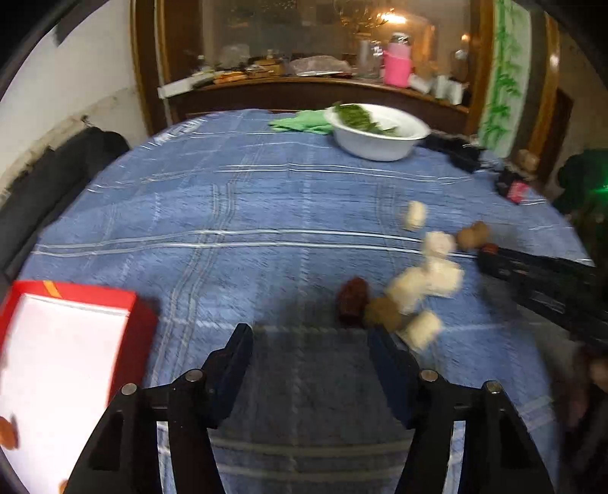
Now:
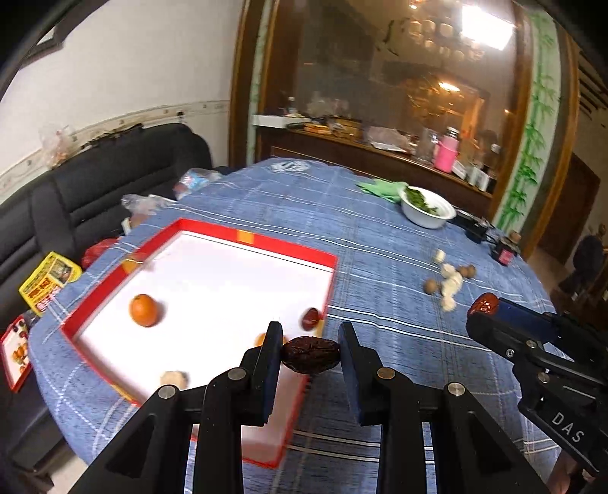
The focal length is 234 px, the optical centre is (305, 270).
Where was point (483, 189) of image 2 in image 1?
[456, 102]
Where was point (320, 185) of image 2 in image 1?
[210, 142]
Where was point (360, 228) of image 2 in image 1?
[244, 194]
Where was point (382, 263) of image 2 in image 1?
[274, 269]
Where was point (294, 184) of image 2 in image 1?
[173, 154]
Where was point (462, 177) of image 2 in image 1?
[424, 91]
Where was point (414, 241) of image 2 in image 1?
[357, 193]
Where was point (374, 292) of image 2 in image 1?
hidden
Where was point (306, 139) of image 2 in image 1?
[218, 93]
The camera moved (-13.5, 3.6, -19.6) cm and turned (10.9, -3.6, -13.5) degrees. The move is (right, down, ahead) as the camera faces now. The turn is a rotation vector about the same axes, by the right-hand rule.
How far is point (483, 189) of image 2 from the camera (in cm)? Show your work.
In image 1: (456, 102)
Lens distortion: too large to triangulate
Estimated depth ≈ 65.9 cm
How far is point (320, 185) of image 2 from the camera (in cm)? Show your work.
In image 1: (210, 142)
Lens distortion: too large to triangulate
Estimated depth ≈ 58.3 cm
